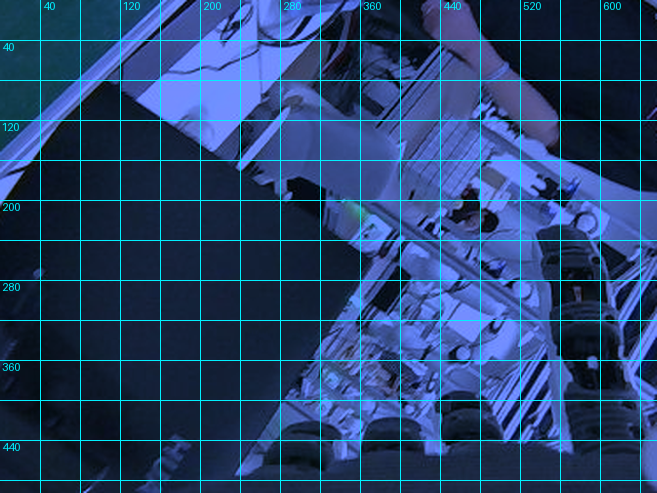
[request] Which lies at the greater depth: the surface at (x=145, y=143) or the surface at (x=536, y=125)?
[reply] The surface at (x=536, y=125).
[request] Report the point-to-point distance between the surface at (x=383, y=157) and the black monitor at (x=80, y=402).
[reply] ~1.58 m.
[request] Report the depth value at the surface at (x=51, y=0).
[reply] ~0.35 m.
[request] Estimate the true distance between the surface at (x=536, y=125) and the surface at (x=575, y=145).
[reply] ~0.10 m.
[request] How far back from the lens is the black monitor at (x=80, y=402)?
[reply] ~0.72 m.
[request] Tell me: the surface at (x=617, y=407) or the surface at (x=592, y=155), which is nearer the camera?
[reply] The surface at (x=617, y=407).
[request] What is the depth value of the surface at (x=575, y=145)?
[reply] ~1.78 m.
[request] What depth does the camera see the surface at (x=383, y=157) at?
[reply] ~2.21 m.
